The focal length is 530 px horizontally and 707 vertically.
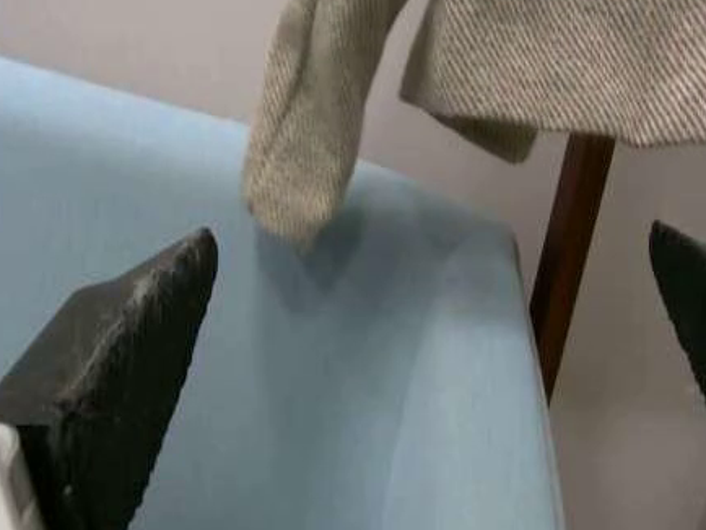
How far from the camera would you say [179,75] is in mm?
679

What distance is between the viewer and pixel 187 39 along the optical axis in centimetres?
66.7

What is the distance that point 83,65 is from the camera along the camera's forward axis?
0.691 m

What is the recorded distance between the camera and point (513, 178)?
67.0 centimetres

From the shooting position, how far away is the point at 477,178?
0.672 m

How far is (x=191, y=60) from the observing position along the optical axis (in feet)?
2.208

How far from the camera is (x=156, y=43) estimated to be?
2.205 ft
